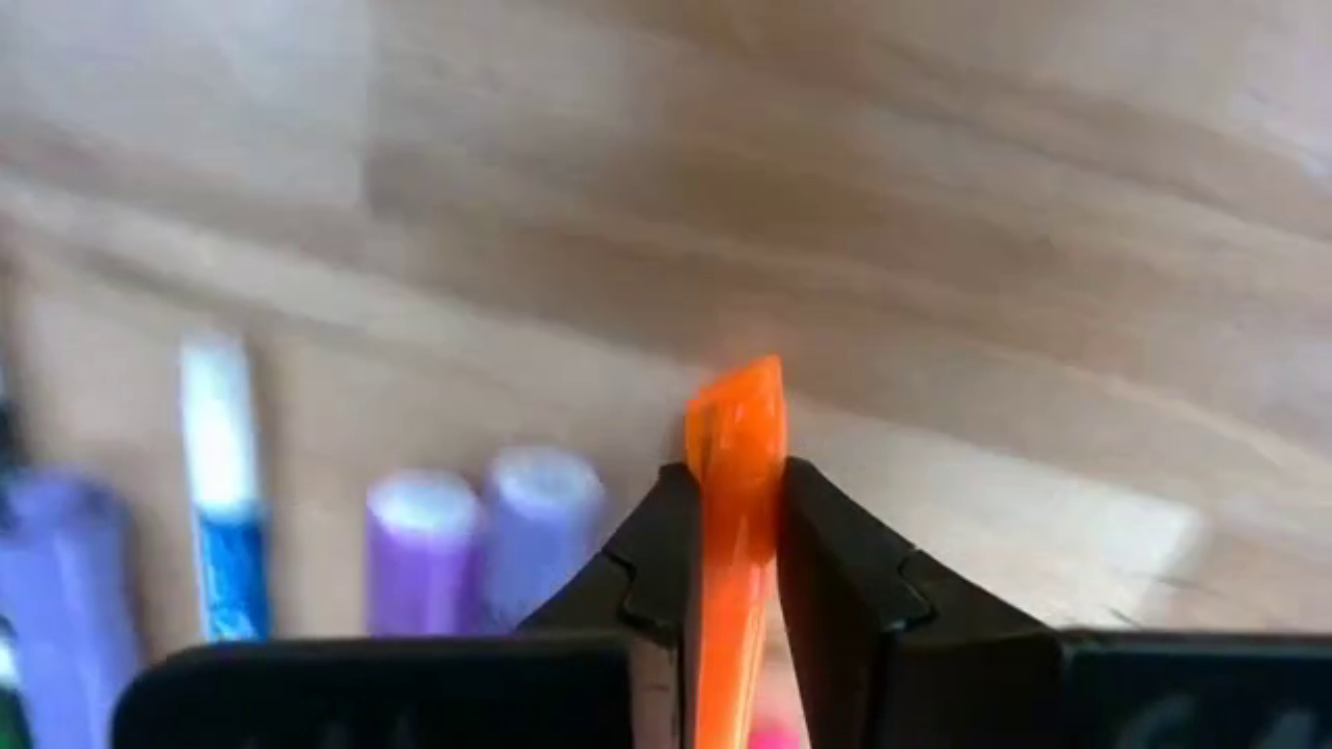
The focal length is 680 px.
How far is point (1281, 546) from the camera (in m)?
0.115
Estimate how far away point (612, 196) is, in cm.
10.2
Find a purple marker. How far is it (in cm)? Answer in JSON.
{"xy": [423, 508], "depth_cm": 10.8}
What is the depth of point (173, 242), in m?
0.109
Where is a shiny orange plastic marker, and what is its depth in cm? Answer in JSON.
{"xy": [737, 406], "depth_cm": 10.3}
